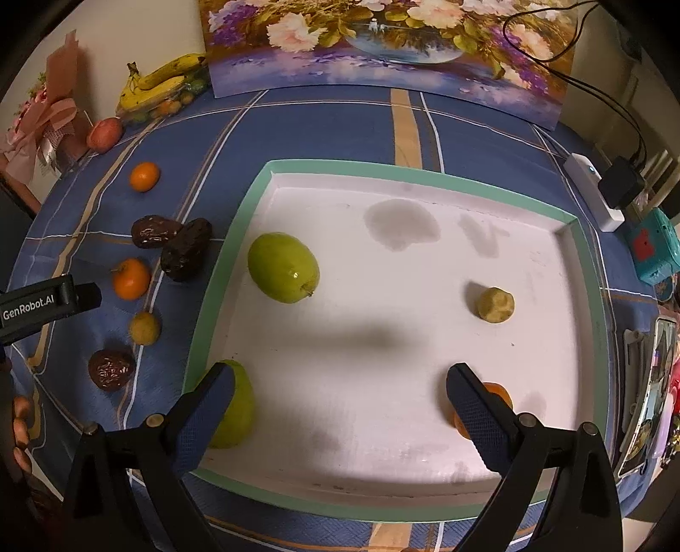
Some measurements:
- Find the real distance, not the image one, between the point at (x=224, y=281) and the point at (x=502, y=110). Report lengths in millimetres. Tell me briefly.
- Straight line: 448mm.
- What's the range from the camera to the point at (x=502, y=110)? Report lengths in millimetres. Tell me briefly.
- That's 274mm.
- How far into the scene is the point at (x=449, y=316), counting from the camera? Report lengths in millimetres. Tell me briefly.
- 162mm from the camera.
- The point at (x=261, y=88): less than 470mm from camera?
- Yes
- what depth is the point at (x=241, y=81) at
Report lengths in millimetres. Tell me briefly.
- Around 295mm.
- Need depth of the point at (x=456, y=384) from the camera. Report lengths in millimetres. Tell me briefly.
- Roughly 94mm from the viewpoint.
- I'm wondering how far the point at (x=241, y=81) is from the point at (x=449, y=316). Report lengths in millimetres. Tell me briefly.
- It comes to 441mm.
